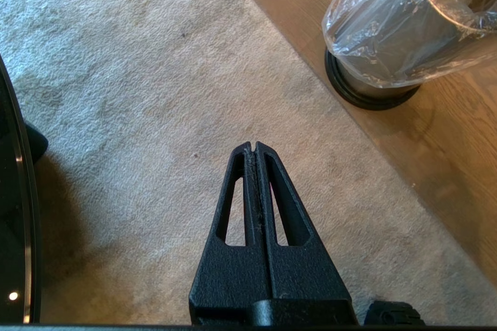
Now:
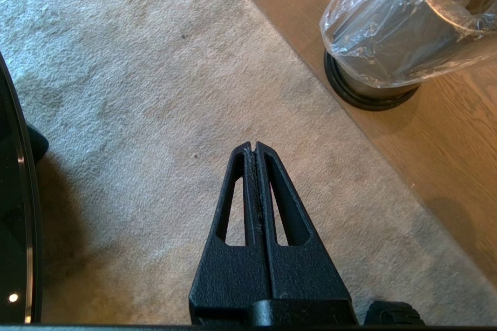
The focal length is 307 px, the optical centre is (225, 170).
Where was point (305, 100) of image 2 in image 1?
[306, 99]
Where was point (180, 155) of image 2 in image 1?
[180, 154]
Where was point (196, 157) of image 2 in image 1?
[196, 156]
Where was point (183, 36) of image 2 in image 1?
[183, 34]
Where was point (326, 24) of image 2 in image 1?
[328, 24]
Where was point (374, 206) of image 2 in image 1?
[375, 206]
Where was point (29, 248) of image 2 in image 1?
[28, 247]
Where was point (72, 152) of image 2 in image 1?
[72, 151]
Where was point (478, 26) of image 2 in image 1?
[481, 25]
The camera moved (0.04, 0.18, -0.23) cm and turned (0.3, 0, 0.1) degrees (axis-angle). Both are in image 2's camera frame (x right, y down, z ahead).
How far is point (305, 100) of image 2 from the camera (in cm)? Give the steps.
In image 1: (306, 99)
Lens distortion: small
With the camera's turn undone = (306, 99) rotated by (-0.3, 0, -0.1) degrees = (306, 101)
Parallax in x = 306 - 305 = 1 px, too small to triangulate
Estimated depth ≈ 69.7 cm
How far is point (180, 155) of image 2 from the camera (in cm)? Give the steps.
In image 1: (180, 154)
Lens distortion: small
With the camera's turn undone = (180, 154) rotated by (-0.3, 0, -0.1) degrees = (180, 156)
Parallax in y = 156 - 155 = 1 px, too small to triangulate
Estimated depth ≈ 67.8 cm
